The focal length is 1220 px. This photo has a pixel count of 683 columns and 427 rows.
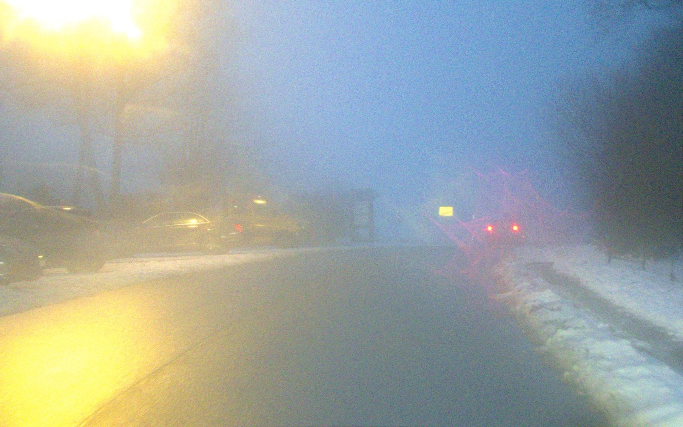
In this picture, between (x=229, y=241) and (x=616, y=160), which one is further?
(x=229, y=241)

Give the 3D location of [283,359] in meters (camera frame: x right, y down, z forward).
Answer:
(-0.54, 1.44, 11.80)

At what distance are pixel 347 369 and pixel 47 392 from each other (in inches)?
108

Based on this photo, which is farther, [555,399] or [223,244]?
[223,244]

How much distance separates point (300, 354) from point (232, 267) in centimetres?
1745

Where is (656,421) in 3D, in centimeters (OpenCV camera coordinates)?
(201, 134, 771)

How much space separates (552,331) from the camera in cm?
1364

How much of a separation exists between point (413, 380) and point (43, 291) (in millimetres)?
10039

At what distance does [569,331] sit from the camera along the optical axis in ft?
42.6

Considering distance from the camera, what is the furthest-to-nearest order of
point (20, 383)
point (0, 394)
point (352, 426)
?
1. point (20, 383)
2. point (0, 394)
3. point (352, 426)

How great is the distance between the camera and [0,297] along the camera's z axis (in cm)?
1810

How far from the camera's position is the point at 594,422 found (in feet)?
28.5

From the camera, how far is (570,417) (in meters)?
8.66

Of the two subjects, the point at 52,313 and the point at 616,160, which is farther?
the point at 616,160

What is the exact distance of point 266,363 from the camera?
11.4m

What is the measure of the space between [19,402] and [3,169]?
126ft

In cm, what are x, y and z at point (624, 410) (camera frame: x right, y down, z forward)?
(203, 143, 867)

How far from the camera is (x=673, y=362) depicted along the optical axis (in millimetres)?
10738

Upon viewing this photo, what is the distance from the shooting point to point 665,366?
10316mm

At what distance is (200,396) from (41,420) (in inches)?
53.1

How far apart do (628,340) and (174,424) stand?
586cm

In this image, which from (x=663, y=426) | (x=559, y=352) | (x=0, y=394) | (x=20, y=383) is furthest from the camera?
(x=559, y=352)

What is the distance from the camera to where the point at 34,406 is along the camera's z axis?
8.84 meters
